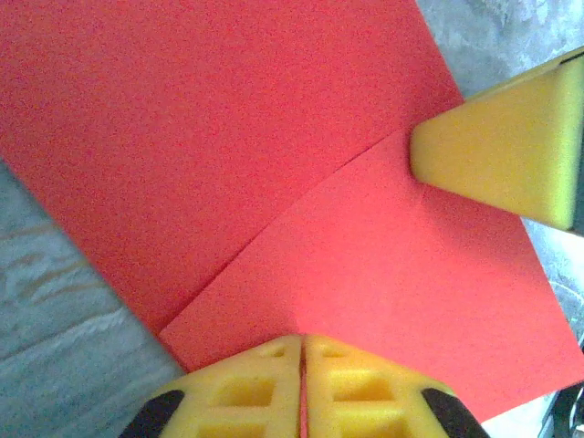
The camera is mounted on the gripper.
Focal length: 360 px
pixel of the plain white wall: not in this picture
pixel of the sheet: column 228, row 138
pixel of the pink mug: pink mug not found
